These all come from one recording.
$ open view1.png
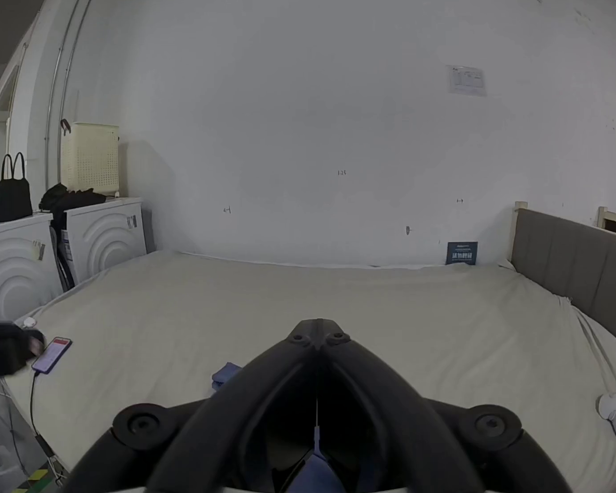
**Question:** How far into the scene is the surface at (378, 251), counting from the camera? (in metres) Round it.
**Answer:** 1.3 m

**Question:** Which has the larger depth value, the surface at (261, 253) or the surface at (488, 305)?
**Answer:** the surface at (261, 253)

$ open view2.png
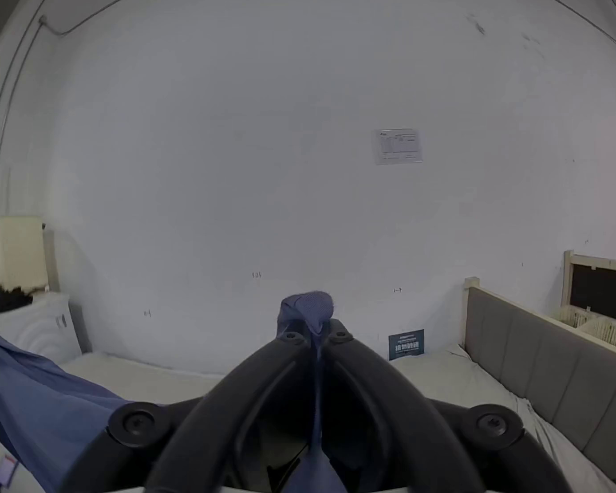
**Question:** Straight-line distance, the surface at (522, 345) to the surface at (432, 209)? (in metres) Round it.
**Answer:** 0.7 m

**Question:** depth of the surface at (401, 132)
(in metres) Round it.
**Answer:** 1.0 m

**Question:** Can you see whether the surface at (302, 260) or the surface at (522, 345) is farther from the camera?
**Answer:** the surface at (302, 260)

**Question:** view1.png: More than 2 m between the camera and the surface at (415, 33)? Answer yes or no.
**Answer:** no

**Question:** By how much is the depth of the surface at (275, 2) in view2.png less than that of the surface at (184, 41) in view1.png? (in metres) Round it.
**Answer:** 0.2 m

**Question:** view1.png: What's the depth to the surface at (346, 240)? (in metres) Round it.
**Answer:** 1.3 m

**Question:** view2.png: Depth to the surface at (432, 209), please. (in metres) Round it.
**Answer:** 1.0 m

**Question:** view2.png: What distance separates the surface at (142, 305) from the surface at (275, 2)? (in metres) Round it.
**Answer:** 1.8 m

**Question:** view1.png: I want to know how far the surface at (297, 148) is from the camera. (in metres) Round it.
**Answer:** 1.2 m

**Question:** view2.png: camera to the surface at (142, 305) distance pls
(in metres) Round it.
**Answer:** 1.2 m

